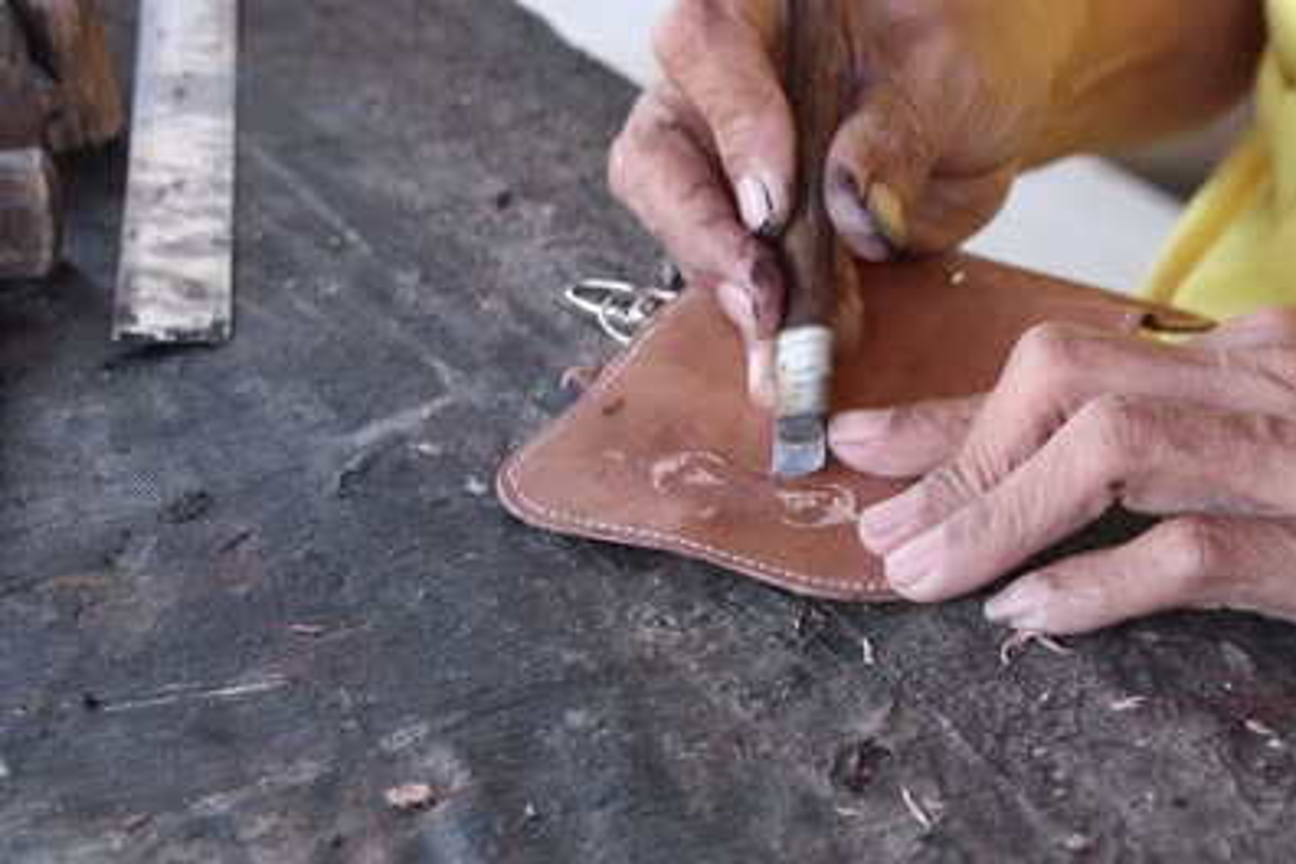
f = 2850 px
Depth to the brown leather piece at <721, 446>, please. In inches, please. Roughly 27.3 inches.
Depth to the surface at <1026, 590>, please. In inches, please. Roughly 25.4 inches.
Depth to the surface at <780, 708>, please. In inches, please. Roughly 24.8 inches.
